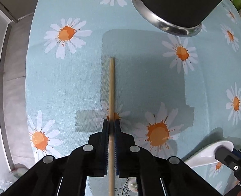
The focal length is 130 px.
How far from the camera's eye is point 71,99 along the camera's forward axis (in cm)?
12.8

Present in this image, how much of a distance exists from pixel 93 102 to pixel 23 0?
1.52m

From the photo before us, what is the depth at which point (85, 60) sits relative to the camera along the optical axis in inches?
5.21

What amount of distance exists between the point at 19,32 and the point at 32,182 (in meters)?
1.66

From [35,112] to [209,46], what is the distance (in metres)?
0.26

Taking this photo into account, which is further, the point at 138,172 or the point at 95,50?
the point at 95,50

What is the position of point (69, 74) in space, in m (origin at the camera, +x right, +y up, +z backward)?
(-0.055, 0.025, -0.130)

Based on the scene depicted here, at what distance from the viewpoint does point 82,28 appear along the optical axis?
135 millimetres

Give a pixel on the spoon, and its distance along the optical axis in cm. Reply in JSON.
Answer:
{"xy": [204, 154], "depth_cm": 12.6}

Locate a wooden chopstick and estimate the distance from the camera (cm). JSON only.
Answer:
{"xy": [111, 82], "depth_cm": 13.3}

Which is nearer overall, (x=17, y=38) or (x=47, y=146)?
(x=47, y=146)

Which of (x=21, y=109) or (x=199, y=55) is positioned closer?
(x=199, y=55)

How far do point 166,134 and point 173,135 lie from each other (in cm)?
1.0

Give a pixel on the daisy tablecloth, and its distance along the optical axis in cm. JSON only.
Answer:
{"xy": [70, 88], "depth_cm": 12.9}

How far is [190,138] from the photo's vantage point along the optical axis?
135 millimetres

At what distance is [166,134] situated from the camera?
13.3 cm

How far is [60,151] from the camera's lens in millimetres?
123

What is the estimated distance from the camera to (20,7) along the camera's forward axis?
807mm

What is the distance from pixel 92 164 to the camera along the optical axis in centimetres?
7.1

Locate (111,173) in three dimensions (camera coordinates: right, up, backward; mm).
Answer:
(-9, -84, -124)
